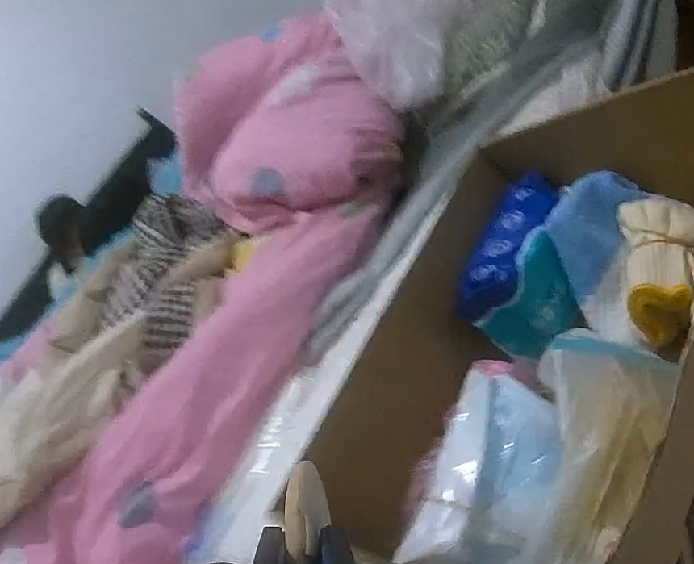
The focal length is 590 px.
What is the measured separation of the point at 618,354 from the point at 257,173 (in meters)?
0.523

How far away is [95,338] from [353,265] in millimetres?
296

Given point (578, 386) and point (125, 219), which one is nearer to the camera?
point (578, 386)

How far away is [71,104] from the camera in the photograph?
2.218 meters

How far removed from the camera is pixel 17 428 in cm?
58.3

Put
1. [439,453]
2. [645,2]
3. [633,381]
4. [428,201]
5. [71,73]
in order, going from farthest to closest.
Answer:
[71,73] > [645,2] > [428,201] > [439,453] > [633,381]

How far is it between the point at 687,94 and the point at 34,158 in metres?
2.323

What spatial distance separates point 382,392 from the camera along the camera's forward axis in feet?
1.203

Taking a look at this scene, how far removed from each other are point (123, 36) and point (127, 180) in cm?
78.2

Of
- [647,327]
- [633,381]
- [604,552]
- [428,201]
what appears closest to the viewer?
[604,552]

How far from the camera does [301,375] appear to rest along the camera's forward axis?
50.2 centimetres

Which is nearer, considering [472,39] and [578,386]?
[578,386]

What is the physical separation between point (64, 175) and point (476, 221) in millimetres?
2147

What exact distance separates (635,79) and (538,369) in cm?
45.3

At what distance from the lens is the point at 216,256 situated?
0.749 meters

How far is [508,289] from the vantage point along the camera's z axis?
0.365 m

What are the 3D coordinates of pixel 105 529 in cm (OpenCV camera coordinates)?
(-22.2, 22.1, 48.6)

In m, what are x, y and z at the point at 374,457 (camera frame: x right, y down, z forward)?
(0.018, 0.106, 0.354)

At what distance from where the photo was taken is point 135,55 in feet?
7.877

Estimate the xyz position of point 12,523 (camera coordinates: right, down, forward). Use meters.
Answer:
(-0.383, 0.262, 0.570)

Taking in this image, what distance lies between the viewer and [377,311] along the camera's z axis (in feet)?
1.604

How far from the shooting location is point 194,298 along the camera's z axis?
2.258 ft

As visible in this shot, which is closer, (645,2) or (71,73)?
(645,2)
